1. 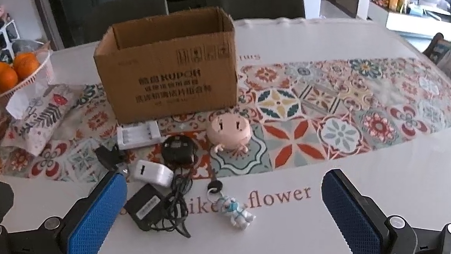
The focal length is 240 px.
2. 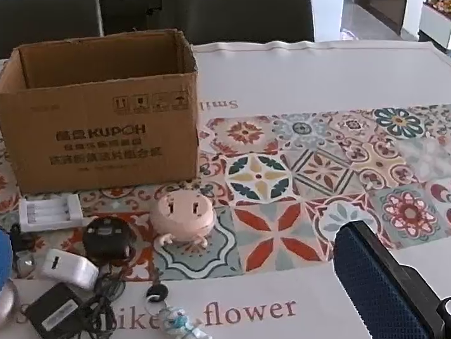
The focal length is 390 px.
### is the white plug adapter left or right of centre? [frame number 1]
left

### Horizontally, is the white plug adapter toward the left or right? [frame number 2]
left

